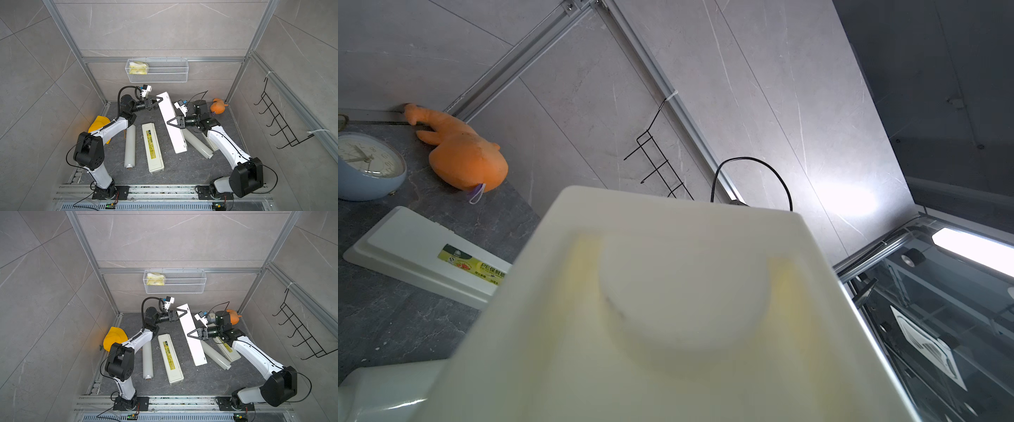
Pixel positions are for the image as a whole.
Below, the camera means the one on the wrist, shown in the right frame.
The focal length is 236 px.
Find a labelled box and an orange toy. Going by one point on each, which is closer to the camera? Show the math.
Labelled box: pixel (418, 252), depth ~ 33.9 cm
Orange toy: pixel (462, 160), depth ~ 44.5 cm
Depths: 33.9 < 44.5
Closer: labelled box
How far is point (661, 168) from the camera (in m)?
0.681
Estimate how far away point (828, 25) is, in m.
0.595
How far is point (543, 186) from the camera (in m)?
0.679
